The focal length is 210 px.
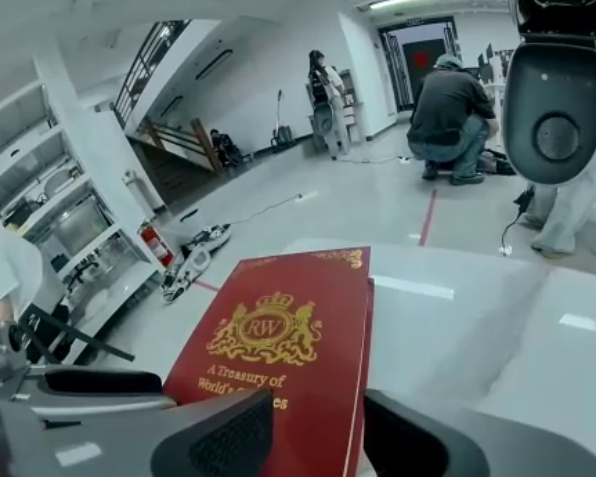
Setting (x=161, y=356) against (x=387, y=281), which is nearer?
(x=387, y=281)

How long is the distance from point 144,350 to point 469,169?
2.35 m

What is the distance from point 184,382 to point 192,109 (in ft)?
21.55

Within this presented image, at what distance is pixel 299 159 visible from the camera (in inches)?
144.66

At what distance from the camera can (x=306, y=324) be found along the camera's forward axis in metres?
0.14

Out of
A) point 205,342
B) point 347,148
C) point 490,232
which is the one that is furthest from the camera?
point 347,148

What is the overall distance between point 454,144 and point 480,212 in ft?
1.48

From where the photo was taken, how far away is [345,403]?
94 millimetres

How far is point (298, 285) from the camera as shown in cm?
17.5

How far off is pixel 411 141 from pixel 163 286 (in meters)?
1.97

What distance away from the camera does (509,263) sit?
0.17 m

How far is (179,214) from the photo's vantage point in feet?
6.96

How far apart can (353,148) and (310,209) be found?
2.22 metres

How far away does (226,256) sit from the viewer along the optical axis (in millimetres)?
1487

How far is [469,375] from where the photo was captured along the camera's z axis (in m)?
0.11

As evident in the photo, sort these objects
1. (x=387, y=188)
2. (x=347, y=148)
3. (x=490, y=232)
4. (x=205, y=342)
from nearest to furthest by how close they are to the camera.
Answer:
(x=205, y=342) → (x=490, y=232) → (x=387, y=188) → (x=347, y=148)

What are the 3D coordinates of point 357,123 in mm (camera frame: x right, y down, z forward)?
(959, -1980, 3393)

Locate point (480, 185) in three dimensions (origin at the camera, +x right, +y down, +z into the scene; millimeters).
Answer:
(1239, -431, 1174)

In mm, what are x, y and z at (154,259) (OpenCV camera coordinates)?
(-1121, 117, 1482)

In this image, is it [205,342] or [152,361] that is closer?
[205,342]

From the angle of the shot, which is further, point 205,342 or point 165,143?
point 165,143

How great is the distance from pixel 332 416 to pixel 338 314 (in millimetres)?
68

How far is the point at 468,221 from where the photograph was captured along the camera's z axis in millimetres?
905
